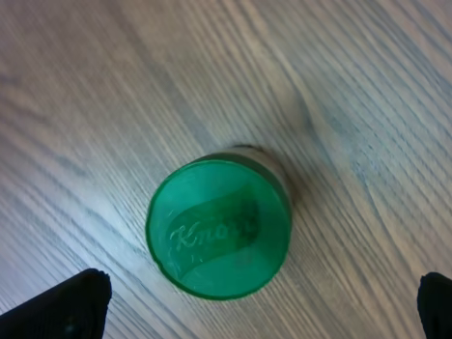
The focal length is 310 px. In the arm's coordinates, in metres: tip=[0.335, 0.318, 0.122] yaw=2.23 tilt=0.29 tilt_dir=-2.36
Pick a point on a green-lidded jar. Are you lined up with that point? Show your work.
Green-lidded jar: pixel (219, 211)
Spot straight below the gripper: (273, 239)
Error right in the image ≈ -0.024 m
Error up in the image ≈ 0.012 m
Image right, in the arm's axes = (cos(yaw), sin(yaw)) = (cos(2.23), sin(2.23)) = (-0.612, 0.790)
Image up, in the arm's axes = (-sin(yaw), cos(yaw)) = (-0.790, -0.612)
Move = error right × image right + error up × image up = -0.024 × (-0.612, 0.790) + 0.012 × (-0.790, -0.612) = (0.005, -0.026) m
Goal = tip + move = (0.335, 0.318) + (0.005, -0.026) = (0.340, 0.292) m
Distance to move = √(0.005² + (-0.026)²) = 0.026 m
Lined up (within 0.02 m)? 0.026 ≥ 0.02, so no
